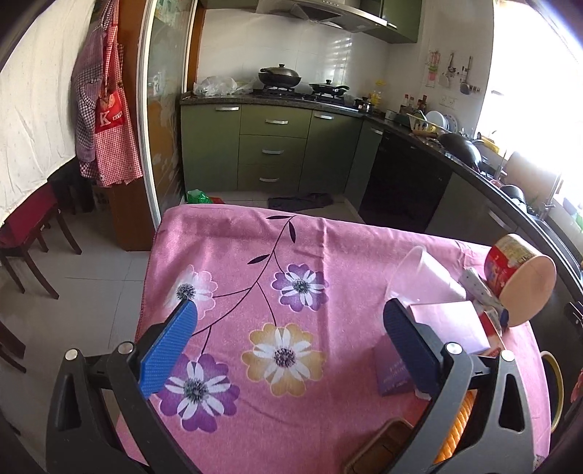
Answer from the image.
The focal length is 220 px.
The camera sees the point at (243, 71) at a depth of 139.9 cm.
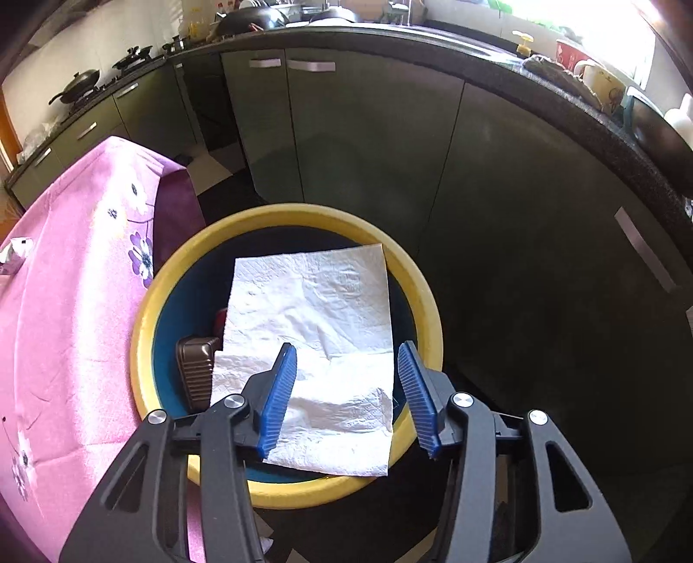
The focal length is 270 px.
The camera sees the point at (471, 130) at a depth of 25.9 cm.
